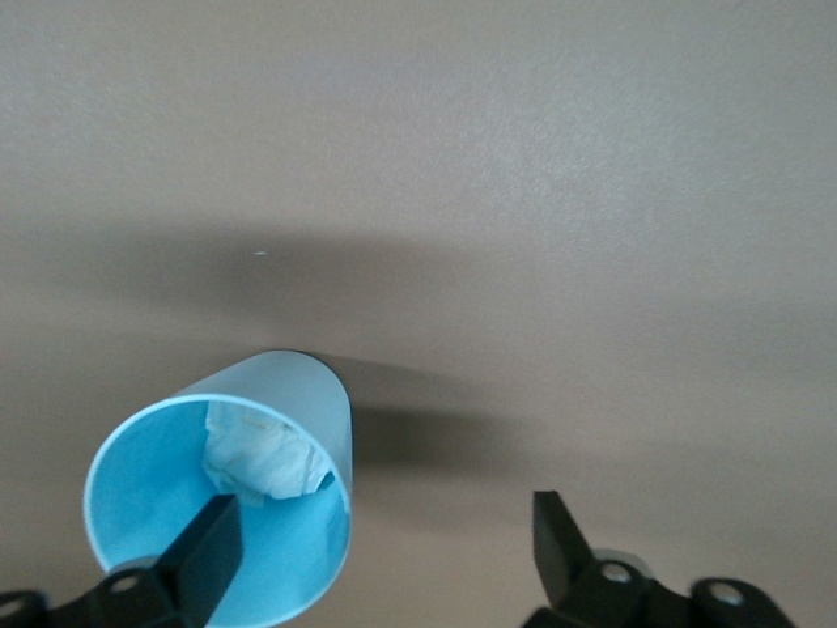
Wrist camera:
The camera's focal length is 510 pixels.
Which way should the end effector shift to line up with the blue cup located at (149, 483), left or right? Left.
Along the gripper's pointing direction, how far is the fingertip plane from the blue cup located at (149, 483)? Around 1.3cm.
